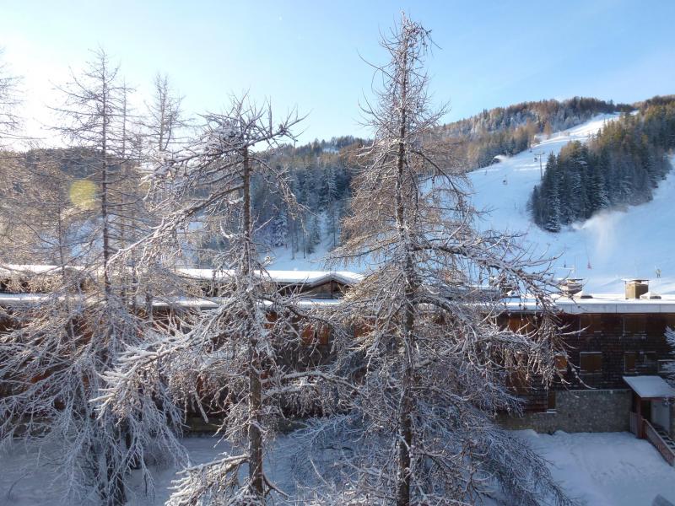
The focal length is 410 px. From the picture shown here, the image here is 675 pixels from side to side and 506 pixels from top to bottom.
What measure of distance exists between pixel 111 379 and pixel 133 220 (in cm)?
661

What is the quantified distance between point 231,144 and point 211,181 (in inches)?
21.6

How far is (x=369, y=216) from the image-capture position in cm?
584

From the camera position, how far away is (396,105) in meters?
5.19

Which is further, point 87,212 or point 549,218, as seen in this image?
point 549,218

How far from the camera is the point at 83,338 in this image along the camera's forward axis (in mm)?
11828

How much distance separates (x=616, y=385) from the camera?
16.5m

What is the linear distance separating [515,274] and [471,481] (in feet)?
7.03

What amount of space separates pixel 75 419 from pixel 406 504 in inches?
325

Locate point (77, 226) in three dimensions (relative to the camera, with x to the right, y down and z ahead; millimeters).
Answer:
(-6051, -618, 9508)

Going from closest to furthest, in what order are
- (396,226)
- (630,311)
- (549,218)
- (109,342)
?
(396,226), (109,342), (630,311), (549,218)

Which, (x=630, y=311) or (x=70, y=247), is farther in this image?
(x=630, y=311)

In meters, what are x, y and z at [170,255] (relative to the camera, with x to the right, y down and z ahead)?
(-1.85, 0.02, 4.53)

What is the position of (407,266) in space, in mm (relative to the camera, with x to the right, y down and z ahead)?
(779, 145, 4523)

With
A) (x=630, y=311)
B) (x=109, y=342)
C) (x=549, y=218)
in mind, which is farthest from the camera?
(x=549, y=218)

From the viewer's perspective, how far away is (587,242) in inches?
2024

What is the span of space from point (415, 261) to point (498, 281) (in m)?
0.94

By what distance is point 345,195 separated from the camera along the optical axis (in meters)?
53.9

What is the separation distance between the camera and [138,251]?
17.8 ft

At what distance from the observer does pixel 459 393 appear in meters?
7.01

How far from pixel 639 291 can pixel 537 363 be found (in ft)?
60.7

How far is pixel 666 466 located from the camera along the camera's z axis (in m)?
14.3
